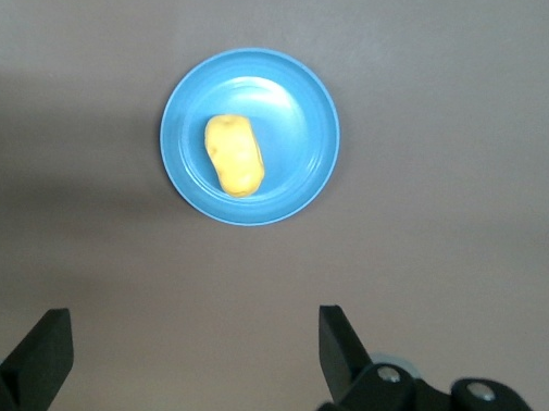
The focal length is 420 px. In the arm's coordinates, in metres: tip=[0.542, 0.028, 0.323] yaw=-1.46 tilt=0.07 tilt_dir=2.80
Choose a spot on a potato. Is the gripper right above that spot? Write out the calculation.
Potato: at (234, 154)
Spot straight below the gripper: (218, 169)
Error right in the picture ≈ 0.016 m
Error up in the picture ≈ 0.016 m
Picture right, in the arm's axes = (cos(yaw), sin(yaw)) = (cos(-1.46), sin(-1.46)) = (0.111, -0.994)
Picture up, in the arm's axes = (-sin(yaw), cos(yaw)) = (0.994, 0.111)
Move = error right × picture right + error up × picture up = 0.016 × (0.111, -0.994) + 0.016 × (0.994, 0.111) = (0.018, -0.014) m
Goal = tip + move = (0.542, 0.028) + (0.018, -0.014) = (0.560, 0.014) m
Distance to move = √(0.018² + (-0.014)²) = 0.023 m
Lined up (within 0.02 m)? 0.023 ≥ 0.02, so no
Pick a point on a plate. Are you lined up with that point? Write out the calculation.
Plate: at (307, 96)
Spot straight below the gripper: (218, 169)
Error right in the picture ≈ 0.095 m
Error up in the picture ≈ 0.074 m
Picture right, in the arm's axes = (cos(yaw), sin(yaw)) = (cos(-1.46), sin(-1.46)) = (0.111, -0.994)
Picture up, in the arm's axes = (-sin(yaw), cos(yaw)) = (0.994, 0.111)
Move = error right × picture right + error up × picture up = 0.095 × (0.111, -0.994) + 0.074 × (0.994, 0.111) = (0.084, -0.086) m
Goal = tip + move = (0.542, 0.028) + (0.084, -0.086) = (0.626, -0.058) m
Distance to move = √(0.084² + (-0.086)²) = 0.120 m
Lined up (within 0.02 m)? 0.120 ≥ 0.02, so no
